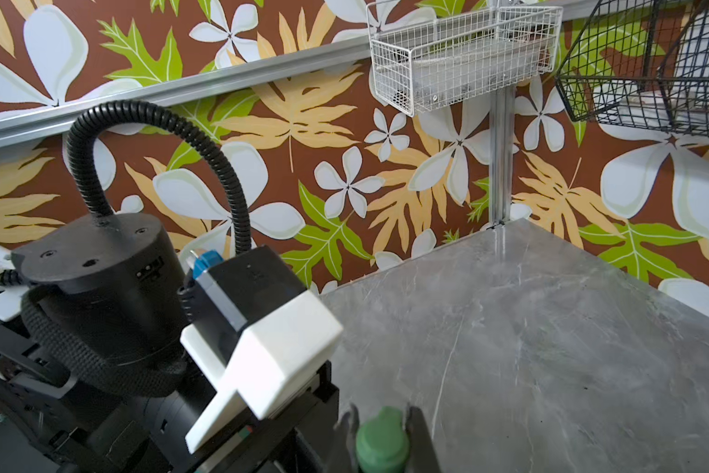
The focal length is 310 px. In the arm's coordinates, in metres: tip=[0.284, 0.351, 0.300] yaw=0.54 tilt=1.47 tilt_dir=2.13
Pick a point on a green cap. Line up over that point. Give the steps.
Green cap: pixel (382, 439)
Going straight down, the gripper lands at: (367, 430)
Offset right in the image ≈ 0.006 m
Offset up in the image ≈ -0.011 m
Image right, in the arm's axes = (cos(yaw), sin(yaw)) = (cos(0.54), sin(0.54)) = (0.858, 0.514)
Image up, in the arm's axes = (-sin(yaw), cos(yaw)) = (-0.514, 0.858)
Move = offset right · image right + offset up · image up = 0.006 · (0.858, 0.514) + (-0.011) · (-0.514, 0.858) = (0.011, -0.006) m
Target = tip + move = (0.284, 0.351) + (0.011, -0.006) = (0.295, 0.345) m
Distance to move = √(0.011² + (-0.006)²) = 0.013 m
Already lined up (within 0.02 m)? 0.013 < 0.02, so yes
